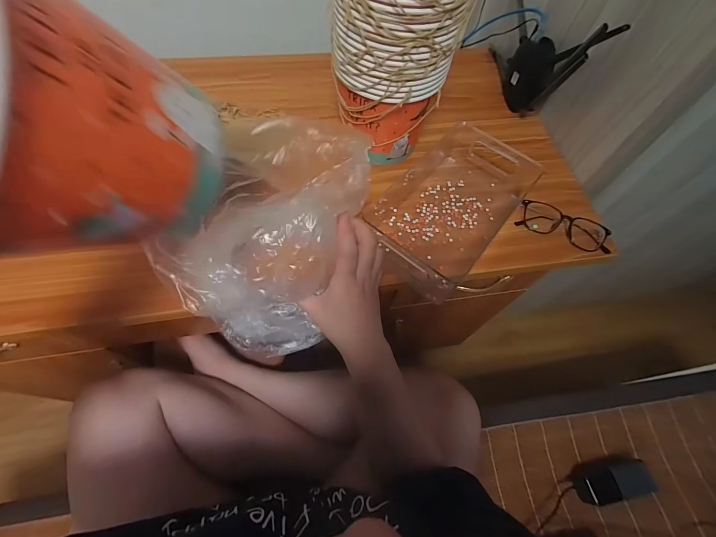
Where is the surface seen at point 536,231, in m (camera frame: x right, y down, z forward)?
(0.280, -0.058, 0.516)

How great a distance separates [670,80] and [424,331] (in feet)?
2.402

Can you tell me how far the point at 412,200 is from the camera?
52.4 cm

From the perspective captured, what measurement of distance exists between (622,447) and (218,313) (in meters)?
0.797

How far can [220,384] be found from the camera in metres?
0.583

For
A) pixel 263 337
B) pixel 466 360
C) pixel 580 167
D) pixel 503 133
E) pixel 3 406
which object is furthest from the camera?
pixel 466 360

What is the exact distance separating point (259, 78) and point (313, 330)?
1.677 ft

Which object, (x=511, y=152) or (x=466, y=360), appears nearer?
(x=511, y=152)

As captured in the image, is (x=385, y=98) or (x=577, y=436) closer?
(x=385, y=98)

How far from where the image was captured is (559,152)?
1.980 feet

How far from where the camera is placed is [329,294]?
1.193 feet

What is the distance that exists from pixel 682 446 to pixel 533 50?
2.585 ft

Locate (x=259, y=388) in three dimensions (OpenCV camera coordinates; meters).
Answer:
(-0.188, 0.231, 0.632)

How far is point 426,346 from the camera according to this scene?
1046 mm

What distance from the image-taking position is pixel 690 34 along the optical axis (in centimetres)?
39.2

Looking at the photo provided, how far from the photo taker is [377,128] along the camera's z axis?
490 millimetres

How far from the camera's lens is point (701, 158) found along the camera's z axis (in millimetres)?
573

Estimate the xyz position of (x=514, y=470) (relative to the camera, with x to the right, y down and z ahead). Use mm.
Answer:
(307, 397, 646)

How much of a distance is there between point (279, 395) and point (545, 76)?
0.736 metres

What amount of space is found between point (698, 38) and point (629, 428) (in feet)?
2.191

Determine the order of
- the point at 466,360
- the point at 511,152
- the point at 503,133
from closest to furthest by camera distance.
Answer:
the point at 511,152, the point at 503,133, the point at 466,360

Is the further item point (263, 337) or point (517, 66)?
point (517, 66)

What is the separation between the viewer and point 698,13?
0.383 m
